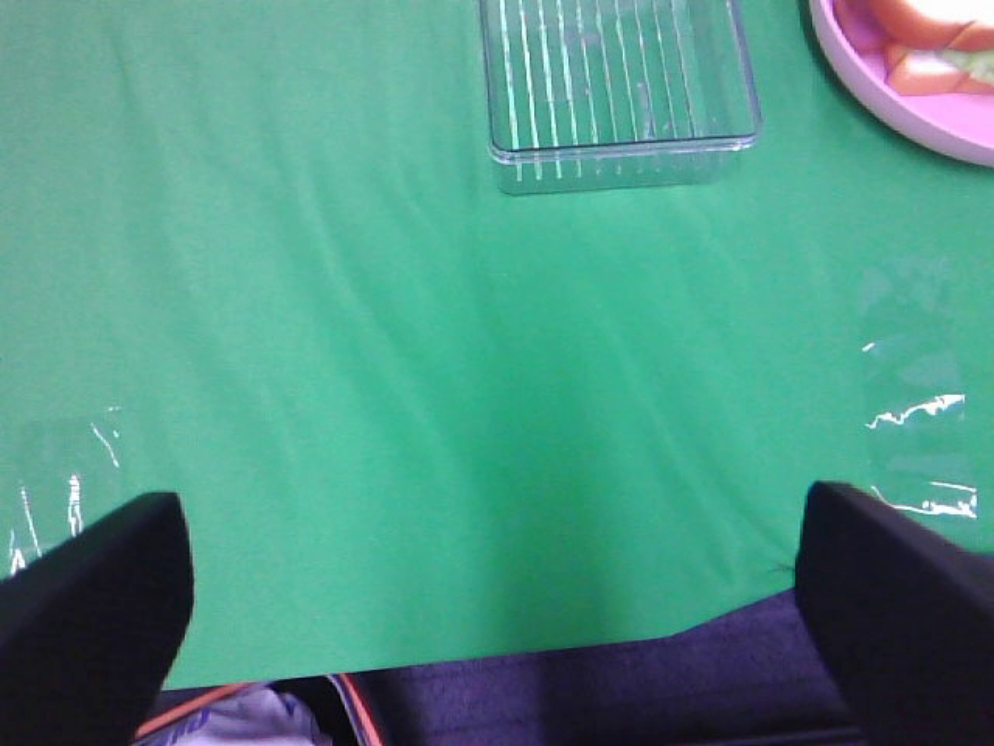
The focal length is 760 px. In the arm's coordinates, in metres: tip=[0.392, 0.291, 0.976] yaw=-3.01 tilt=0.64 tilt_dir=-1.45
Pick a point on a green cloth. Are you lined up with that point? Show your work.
Green cloth: at (457, 418)
Spot straight below the gripper: (476, 553)
Offset right in the picture ≈ -0.011 m
Offset up in the picture ≈ 0.063 m
Picture right, in the arm's axes = (cos(yaw), sin(yaw)) = (cos(-3.01), sin(-3.01)) = (-0.991, -0.131)
Picture up, in the arm's axes = (-sin(yaw), cos(yaw)) = (0.131, -0.991)
Move = offset right × picture right + offset up × picture up = -0.011 × (-0.991, -0.131) + 0.063 × (0.131, -0.991) = (0.019, -0.061) m
Goal = tip + move = (0.392, 0.291) + (0.019, -0.061) = (0.411, 0.230) m
Distance to move = √(0.019² + (-0.061)²) = 0.064 m
Lined up (within 0.02 m)? 0.064 ≥ 0.02, so no
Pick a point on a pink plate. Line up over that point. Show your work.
Pink plate: at (954, 123)
Spot straight below the gripper: (476, 553)
Offset right in the picture ≈ 0.255 m
Offset up in the picture ≈ 0.229 m
Picture right, in the arm's axes = (cos(yaw), sin(yaw)) = (cos(-3.01), sin(-3.01)) = (-0.991, -0.131)
Picture up, in the arm's axes = (-sin(yaw), cos(yaw)) = (0.131, -0.991)
Move = offset right × picture right + offset up × picture up = 0.255 × (-0.991, -0.131) + 0.229 × (0.131, -0.991) = (-0.223, -0.260) m
Goal = tip + move = (0.392, 0.291) + (-0.223, -0.260) = (0.169, 0.031) m
Distance to move = √((-0.223)² + (-0.260)²) = 0.343 m
Lined up before the move (within 0.02 m)? 0.343 ≥ 0.02, so no
